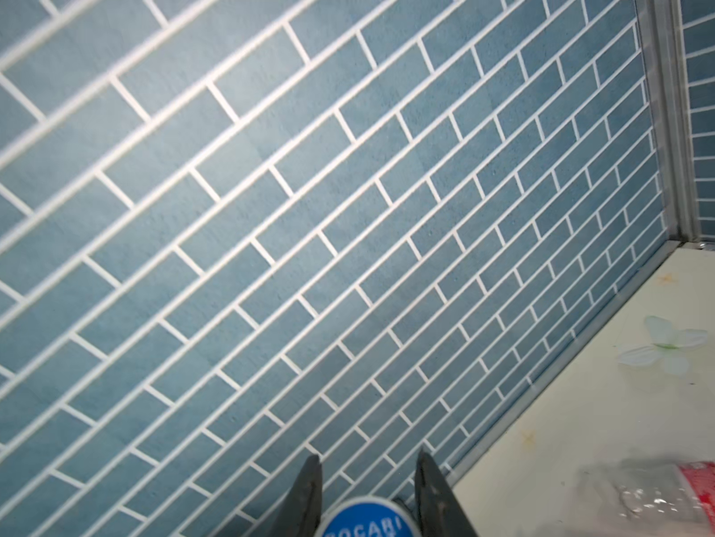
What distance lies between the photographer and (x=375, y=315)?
41.2 cm

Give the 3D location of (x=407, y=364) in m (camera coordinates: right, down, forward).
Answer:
(0.076, 0.138, 0.447)

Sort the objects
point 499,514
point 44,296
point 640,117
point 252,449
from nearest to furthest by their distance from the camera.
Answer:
point 44,296
point 252,449
point 499,514
point 640,117

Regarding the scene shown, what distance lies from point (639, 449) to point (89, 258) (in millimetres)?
694

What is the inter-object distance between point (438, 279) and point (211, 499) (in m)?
0.415

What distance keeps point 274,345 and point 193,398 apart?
10.7 centimetres

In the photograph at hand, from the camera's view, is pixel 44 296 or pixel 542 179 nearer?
pixel 44 296

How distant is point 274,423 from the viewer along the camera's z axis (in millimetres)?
395

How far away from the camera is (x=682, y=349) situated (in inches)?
17.33

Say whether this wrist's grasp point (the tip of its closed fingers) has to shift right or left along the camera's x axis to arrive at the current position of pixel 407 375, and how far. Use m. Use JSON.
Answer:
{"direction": "right", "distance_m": 0.075}

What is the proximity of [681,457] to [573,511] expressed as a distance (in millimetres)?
149

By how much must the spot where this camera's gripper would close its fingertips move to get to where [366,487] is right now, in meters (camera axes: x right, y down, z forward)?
(0.013, 0.280, 0.381)

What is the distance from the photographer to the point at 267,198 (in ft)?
1.108

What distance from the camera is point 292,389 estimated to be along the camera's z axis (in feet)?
1.290

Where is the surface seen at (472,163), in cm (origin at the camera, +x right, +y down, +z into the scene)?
(15.7, -13.2, 41.8)

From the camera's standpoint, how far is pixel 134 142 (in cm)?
29.1

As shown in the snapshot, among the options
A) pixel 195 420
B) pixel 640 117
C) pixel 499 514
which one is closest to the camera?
pixel 195 420

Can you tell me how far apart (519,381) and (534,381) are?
0.037 meters

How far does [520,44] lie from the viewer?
1.345ft

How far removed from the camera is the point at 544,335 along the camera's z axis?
21.29 inches

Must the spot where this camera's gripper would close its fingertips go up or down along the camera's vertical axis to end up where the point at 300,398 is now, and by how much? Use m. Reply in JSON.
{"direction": "down", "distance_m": 0.108}

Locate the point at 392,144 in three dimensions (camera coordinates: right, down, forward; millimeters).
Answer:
(42, -138, 374)

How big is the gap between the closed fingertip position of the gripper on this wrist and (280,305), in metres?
0.293

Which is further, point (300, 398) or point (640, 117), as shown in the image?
point (640, 117)

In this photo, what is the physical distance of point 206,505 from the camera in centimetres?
38.4

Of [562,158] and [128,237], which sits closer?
[128,237]

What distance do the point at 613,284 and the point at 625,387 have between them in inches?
8.49
